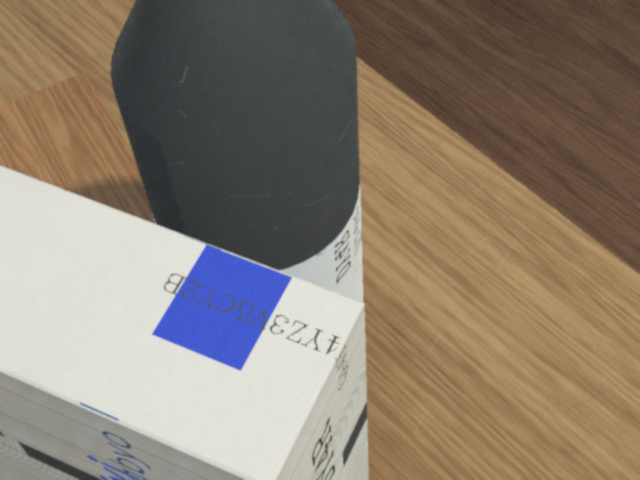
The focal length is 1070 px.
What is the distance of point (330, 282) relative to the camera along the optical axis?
45.2 cm

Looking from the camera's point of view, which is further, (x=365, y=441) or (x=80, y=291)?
(x=365, y=441)

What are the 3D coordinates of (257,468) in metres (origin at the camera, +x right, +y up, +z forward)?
(-0.014, -0.051, 0.239)

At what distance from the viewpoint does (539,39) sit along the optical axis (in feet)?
5.185

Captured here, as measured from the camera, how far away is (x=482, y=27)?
1.599 metres

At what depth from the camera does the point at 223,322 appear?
0.260 meters

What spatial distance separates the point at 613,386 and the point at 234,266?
0.346 metres

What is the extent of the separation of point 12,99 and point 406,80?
3.057 feet

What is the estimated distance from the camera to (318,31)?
358 millimetres

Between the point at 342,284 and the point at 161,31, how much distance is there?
0.160 m

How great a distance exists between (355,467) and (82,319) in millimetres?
110

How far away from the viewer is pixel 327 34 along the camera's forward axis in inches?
14.26

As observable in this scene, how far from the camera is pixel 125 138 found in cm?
66.5

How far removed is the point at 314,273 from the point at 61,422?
18.1 cm

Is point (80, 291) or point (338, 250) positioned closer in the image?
point (80, 291)

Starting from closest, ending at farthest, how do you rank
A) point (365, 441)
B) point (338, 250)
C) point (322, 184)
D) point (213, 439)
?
point (213, 439) < point (365, 441) < point (322, 184) < point (338, 250)

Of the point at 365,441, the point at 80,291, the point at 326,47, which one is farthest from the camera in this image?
the point at 326,47

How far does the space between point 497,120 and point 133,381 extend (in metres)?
1.299

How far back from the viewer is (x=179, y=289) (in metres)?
0.266

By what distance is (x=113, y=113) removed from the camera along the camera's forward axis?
2.218ft

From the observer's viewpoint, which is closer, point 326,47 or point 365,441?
point 365,441

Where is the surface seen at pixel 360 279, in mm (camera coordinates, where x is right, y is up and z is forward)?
(19, -18, 494)

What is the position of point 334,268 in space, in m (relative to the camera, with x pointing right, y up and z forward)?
(0.006, -0.012, 0.446)
